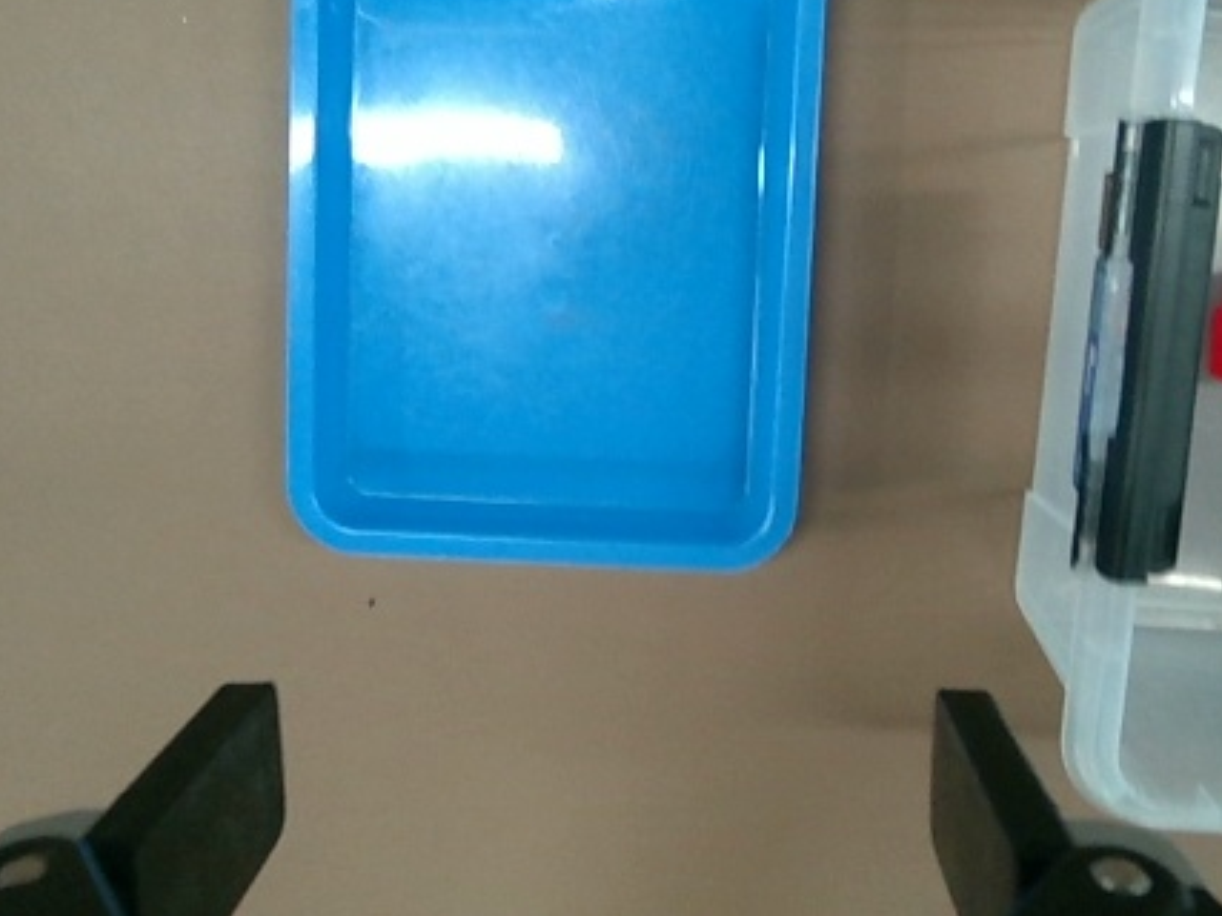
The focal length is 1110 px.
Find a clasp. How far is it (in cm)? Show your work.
Position in the image: (1154, 350)
Endpoints: (1116, 583), (1174, 117)
Size in pixels = √((1174 - 1116)² + (583 - 117)²) = 470 px
Physical size ≈ 17.7 cm
Depth = focal length × physical size / size in pixels = 1110 × 17.7 / 470 = 41.8 cm
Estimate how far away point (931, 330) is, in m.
0.592
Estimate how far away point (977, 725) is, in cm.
13.5
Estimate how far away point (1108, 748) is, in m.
0.433
